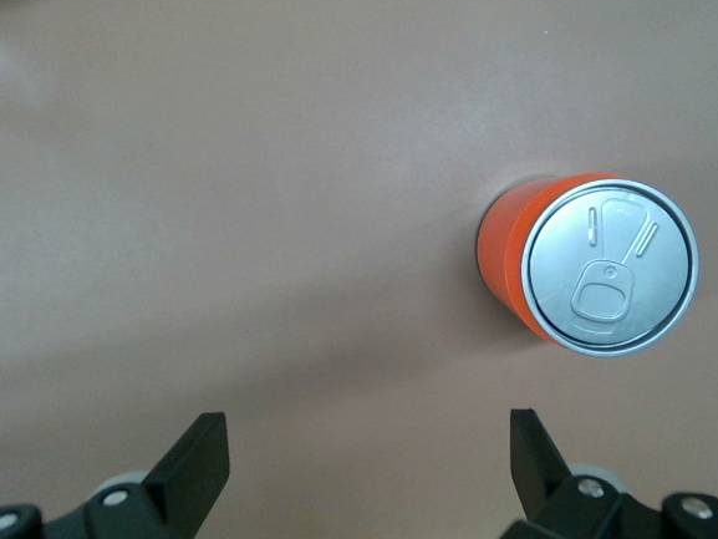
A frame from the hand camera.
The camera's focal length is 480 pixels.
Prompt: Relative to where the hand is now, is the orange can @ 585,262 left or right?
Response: right

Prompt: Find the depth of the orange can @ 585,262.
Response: 44.3 cm

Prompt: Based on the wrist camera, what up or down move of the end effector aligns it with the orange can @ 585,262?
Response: up: 0.9 cm

